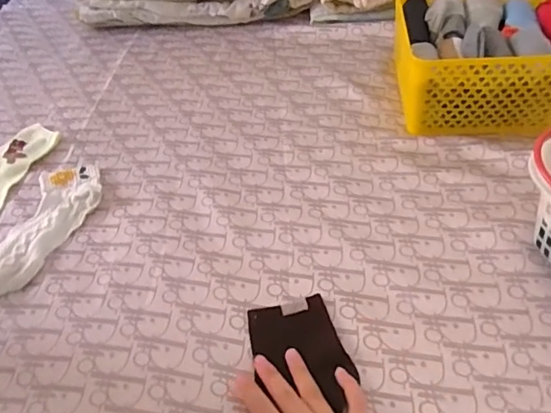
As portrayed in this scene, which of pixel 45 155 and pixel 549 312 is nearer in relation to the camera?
pixel 549 312

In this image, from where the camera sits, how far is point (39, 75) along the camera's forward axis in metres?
0.778

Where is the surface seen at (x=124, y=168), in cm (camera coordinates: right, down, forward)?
(-19.2, -4.9, 62.6)

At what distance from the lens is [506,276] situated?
1.583 ft

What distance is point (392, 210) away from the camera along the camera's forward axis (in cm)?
54.5

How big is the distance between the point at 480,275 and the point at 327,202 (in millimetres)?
174

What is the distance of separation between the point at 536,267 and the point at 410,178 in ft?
0.518

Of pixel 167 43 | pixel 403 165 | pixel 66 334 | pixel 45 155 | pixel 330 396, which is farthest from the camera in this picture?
pixel 167 43

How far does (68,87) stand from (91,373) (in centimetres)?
47.1

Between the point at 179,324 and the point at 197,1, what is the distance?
557mm

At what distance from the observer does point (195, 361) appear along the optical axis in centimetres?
45.8

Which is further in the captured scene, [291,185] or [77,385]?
[291,185]

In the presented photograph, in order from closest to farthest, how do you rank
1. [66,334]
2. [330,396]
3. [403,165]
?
[330,396] < [66,334] < [403,165]

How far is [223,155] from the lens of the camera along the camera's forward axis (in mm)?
627

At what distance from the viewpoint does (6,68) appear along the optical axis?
0.798 meters

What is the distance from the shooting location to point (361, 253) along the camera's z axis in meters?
0.512

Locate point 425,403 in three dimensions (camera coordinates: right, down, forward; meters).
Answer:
(0.123, 0.161, 0.418)

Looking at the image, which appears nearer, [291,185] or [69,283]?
[69,283]

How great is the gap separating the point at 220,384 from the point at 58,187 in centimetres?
32.0

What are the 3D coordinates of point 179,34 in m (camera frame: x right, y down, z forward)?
(-0.165, -0.294, 0.823)

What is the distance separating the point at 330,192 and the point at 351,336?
0.176 meters

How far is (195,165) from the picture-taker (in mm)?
619

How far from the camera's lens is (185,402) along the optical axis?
1.428 feet
